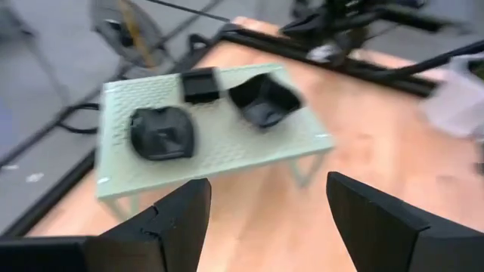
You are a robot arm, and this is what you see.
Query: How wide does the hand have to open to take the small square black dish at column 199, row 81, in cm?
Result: Probably around 5.2cm.
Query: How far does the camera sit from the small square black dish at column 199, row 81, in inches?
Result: Roughly 15.1in from the viewpoint.
